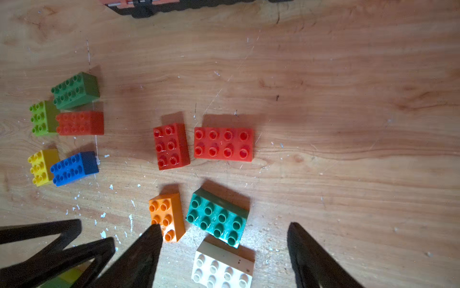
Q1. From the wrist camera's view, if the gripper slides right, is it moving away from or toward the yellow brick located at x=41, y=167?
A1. away from

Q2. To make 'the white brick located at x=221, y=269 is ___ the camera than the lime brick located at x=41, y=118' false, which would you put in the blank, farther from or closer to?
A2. farther from

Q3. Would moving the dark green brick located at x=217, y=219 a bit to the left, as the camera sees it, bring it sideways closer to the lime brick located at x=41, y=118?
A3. yes

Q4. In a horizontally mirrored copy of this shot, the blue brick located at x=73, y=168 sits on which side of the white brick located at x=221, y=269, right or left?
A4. right

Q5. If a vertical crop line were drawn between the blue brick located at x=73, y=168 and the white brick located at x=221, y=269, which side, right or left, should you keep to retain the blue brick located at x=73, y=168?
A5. left

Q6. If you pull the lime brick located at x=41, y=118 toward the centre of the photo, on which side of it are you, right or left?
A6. right

